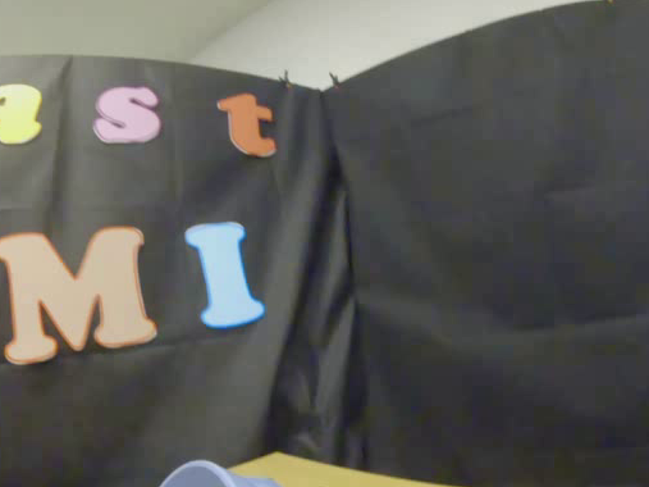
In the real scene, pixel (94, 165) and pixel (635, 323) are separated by 51.0 in, point to point.
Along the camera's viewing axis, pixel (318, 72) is 63.4 in out.
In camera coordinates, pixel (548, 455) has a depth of 28.6 in.
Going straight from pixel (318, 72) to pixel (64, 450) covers 66.9 in.
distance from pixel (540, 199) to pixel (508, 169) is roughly 4.6 in
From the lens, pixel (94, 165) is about 37.1 in away.
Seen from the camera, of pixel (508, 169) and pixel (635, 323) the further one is pixel (508, 169).
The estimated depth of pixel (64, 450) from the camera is 25.9 in.
